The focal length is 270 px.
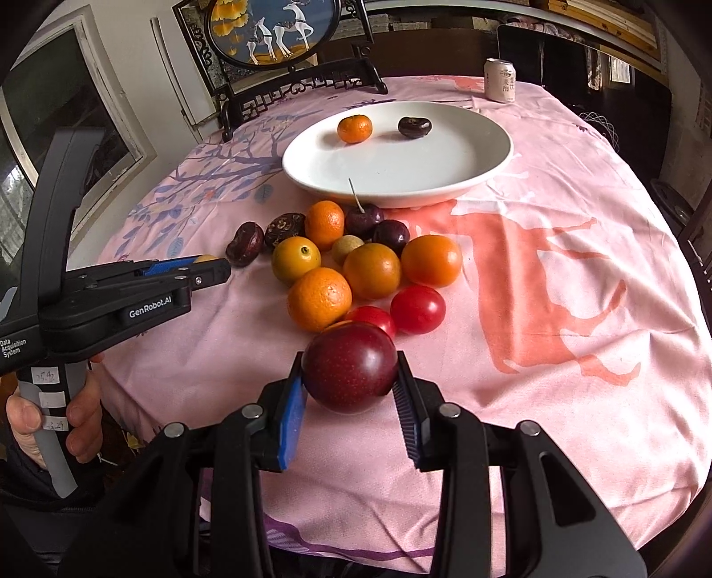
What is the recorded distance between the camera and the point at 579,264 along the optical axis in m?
0.157

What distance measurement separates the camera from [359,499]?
103mm

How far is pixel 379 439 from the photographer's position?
0.394 feet

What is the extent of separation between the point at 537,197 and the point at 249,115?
2.116 ft

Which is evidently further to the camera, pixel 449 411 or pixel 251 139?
pixel 251 139

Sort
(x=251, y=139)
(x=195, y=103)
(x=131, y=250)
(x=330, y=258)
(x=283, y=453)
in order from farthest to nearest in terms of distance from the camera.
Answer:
(x=195, y=103), (x=251, y=139), (x=131, y=250), (x=330, y=258), (x=283, y=453)

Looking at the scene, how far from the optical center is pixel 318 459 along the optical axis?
0.119m

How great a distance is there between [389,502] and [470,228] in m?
0.198

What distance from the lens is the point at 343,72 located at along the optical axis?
0.495 meters

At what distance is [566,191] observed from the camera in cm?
20.2

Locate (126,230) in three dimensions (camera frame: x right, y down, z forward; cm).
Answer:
(-42.9, -11.4, 37.9)

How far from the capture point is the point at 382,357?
0.329ft

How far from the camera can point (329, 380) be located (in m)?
0.097

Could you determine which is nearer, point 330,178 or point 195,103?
point 330,178

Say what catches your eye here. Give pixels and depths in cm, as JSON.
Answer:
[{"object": "drink can", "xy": [499, 80], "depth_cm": 34.2}, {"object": "dark red plum", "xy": [349, 372], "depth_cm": 9.6}]

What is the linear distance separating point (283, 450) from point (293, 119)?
55.6 cm

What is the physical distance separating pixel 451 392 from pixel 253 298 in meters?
0.158

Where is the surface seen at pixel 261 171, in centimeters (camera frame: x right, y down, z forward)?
(-12.7, -16.6, 34.2)
